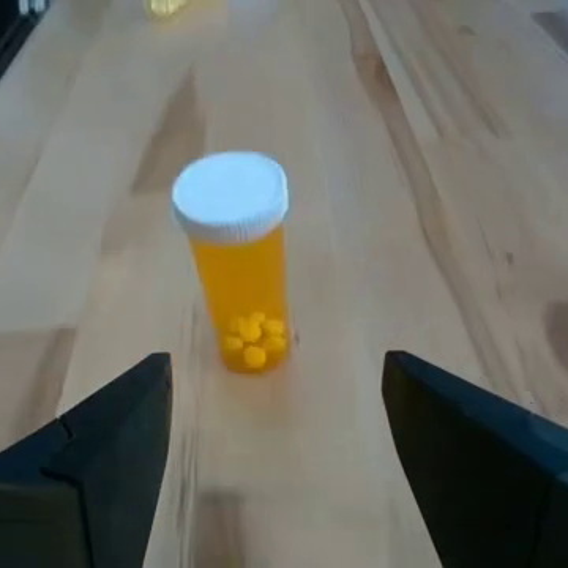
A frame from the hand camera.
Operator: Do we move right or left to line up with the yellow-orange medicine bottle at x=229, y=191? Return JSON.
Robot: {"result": "left"}
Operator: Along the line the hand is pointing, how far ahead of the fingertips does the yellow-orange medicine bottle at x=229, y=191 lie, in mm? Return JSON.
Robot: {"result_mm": 18}
